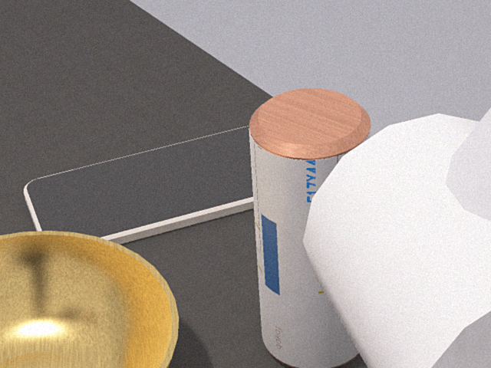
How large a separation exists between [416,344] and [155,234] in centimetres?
33.1

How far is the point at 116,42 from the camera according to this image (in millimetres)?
836

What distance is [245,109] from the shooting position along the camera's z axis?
755mm

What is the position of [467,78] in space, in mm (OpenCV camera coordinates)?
(464, -221, 2415)

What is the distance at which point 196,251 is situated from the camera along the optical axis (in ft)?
2.106

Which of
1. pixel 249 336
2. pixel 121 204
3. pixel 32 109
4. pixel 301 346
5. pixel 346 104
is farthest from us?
pixel 32 109

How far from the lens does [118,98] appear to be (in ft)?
2.541

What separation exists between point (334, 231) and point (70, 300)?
240 mm

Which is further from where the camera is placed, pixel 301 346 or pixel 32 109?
pixel 32 109

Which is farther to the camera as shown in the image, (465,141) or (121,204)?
(121,204)

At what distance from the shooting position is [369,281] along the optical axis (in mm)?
364

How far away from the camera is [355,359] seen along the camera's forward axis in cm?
56.8

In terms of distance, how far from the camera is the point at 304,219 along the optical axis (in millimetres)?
503

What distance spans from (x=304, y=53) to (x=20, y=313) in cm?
199.2

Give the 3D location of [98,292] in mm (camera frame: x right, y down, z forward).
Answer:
(-74, 55, 584)

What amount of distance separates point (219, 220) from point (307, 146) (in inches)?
7.36

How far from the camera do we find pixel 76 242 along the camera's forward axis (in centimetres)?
58.5

